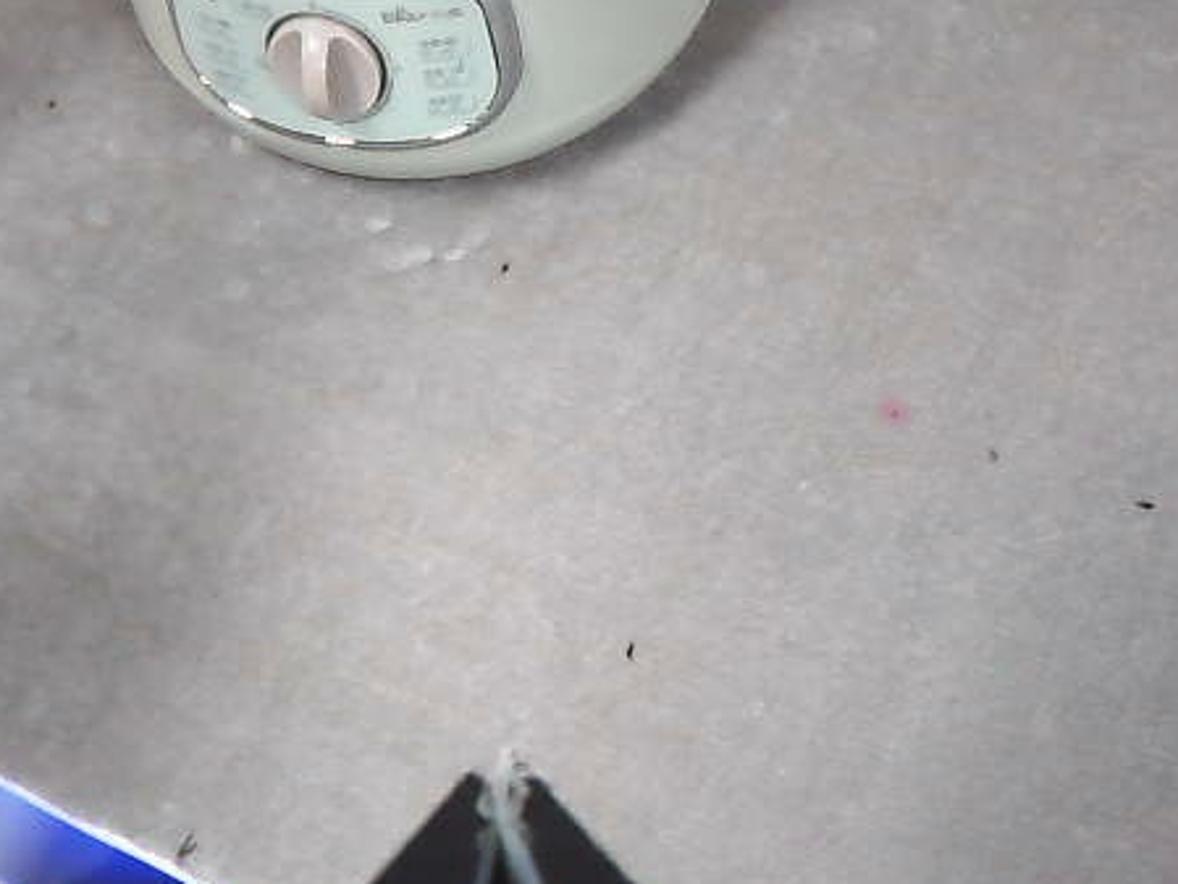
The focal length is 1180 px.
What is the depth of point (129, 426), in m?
0.449
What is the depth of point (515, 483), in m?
0.431
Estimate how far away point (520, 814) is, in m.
0.119
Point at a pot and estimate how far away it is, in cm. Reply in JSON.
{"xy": [410, 56], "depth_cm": 39.0}
